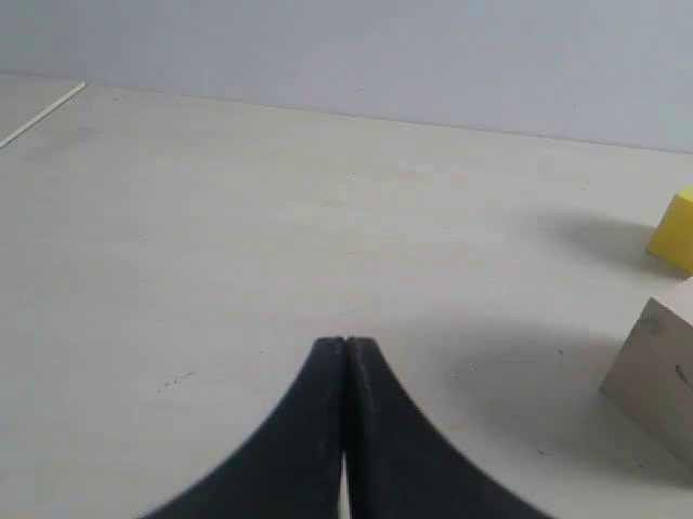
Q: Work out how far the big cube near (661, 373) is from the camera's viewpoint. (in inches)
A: 12.0
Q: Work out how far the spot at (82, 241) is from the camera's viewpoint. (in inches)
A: 16.7
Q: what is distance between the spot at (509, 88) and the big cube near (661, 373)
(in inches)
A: 16.2
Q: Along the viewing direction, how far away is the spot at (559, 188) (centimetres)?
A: 55.6
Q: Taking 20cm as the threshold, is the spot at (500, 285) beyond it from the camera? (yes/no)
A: yes
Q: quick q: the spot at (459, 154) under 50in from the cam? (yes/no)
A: yes
